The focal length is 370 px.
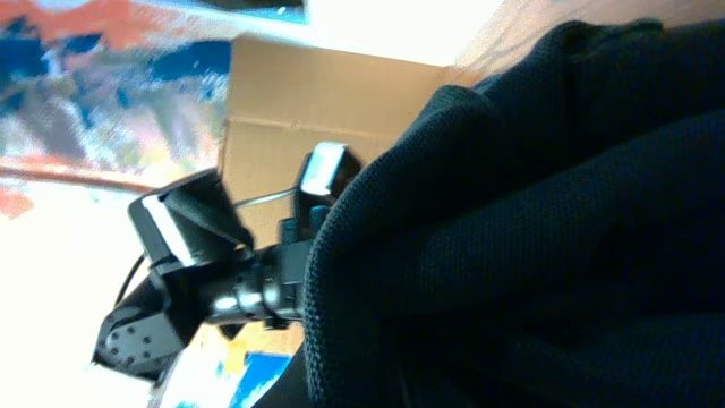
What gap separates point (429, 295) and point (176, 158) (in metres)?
1.18

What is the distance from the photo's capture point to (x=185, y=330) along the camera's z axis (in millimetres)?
276

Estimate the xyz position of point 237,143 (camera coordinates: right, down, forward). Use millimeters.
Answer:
(-355, -172, 1070)

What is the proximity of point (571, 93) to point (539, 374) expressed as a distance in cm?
6.4

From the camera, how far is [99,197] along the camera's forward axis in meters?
1.10

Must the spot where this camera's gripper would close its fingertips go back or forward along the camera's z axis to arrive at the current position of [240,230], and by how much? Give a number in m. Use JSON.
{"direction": "forward", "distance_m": 0.188}

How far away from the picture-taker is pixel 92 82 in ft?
3.61

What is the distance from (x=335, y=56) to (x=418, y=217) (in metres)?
1.08

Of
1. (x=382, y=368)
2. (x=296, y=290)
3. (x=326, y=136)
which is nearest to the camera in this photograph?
(x=382, y=368)

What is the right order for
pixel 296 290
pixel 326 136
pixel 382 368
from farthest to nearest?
pixel 326 136
pixel 296 290
pixel 382 368

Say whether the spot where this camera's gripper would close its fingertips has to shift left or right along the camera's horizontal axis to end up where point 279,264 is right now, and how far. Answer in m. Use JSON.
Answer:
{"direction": "left", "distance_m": 0.054}

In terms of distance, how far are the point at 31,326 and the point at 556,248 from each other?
1490 millimetres

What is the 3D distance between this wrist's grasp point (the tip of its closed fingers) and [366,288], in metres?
0.02

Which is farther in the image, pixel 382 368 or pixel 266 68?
pixel 266 68

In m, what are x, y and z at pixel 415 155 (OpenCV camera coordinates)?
(0.012, -0.010, 0.079)

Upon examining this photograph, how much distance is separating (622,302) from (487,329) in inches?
1.19

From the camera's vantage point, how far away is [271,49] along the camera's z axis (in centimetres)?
108.5

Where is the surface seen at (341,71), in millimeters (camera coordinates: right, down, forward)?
(-51, -379, 1070)

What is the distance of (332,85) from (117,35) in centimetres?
66.6

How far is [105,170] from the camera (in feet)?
3.63

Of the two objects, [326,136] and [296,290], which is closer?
[296,290]

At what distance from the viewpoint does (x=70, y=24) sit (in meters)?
1.09

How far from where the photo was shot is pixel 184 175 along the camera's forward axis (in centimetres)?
109.8

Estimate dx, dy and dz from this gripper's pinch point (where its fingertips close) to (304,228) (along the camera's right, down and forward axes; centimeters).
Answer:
(-3.7, -1.7, 15.6)

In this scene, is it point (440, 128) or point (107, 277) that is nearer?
point (440, 128)

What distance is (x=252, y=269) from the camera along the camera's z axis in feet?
0.89

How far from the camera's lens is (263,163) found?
3.475 ft
